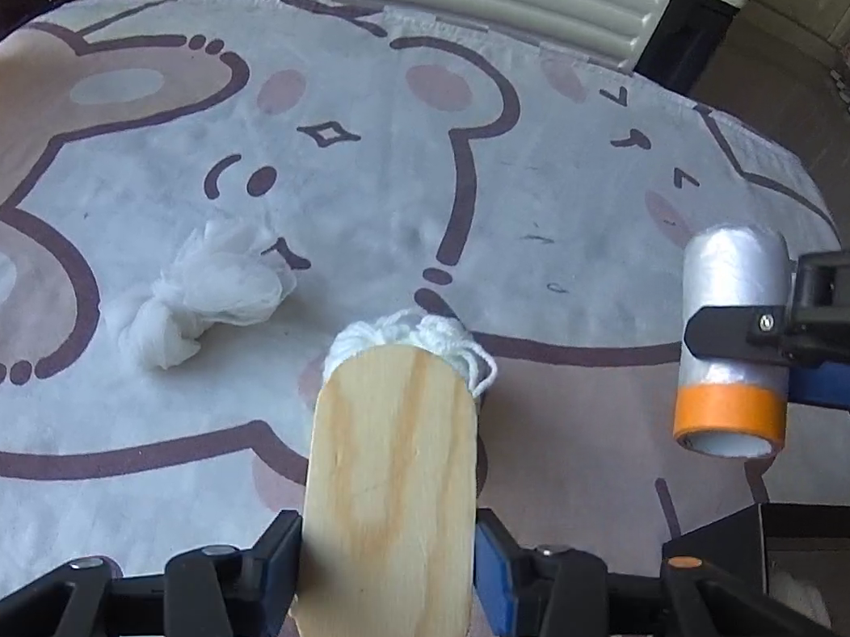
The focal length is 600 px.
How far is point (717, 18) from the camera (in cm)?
36.2
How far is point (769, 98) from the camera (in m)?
0.845
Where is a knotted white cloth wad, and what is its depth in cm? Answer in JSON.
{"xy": [208, 300], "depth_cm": 23.0}
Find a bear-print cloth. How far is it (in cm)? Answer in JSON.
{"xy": [66, 442], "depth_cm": 23.1}
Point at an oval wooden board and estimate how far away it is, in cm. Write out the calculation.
Location: (393, 506)
Opposite edges: (305, 490), (476, 509)
Apparent span = √((476 − 305)² + (509 − 490)²) = 172 px
Actual span ≈ 4.2 cm
Depth = focal length × actual span / apparent span = 600 × 4.2 / 172 = 14.7 cm
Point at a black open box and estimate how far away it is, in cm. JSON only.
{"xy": [826, 563], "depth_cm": 25.1}
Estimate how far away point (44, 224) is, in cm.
28.1
